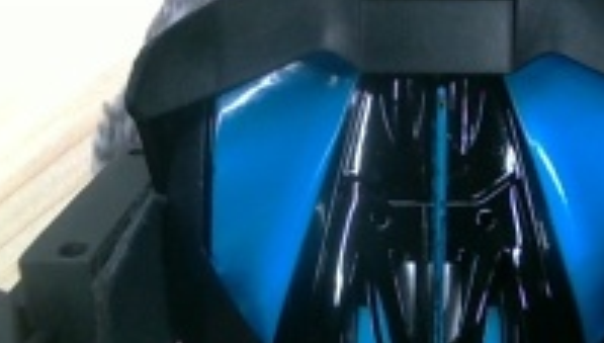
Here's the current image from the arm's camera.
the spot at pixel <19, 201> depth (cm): 22.9
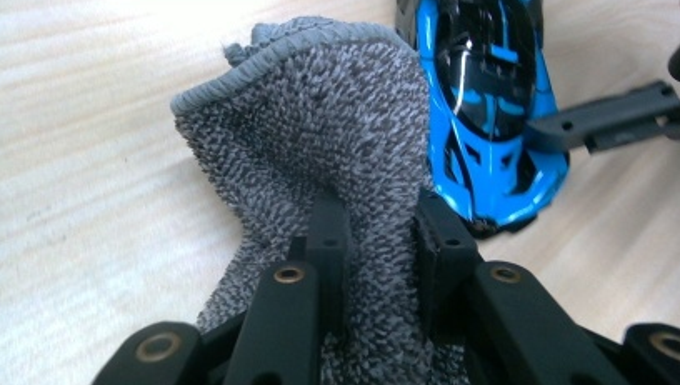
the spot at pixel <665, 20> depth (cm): 24.4
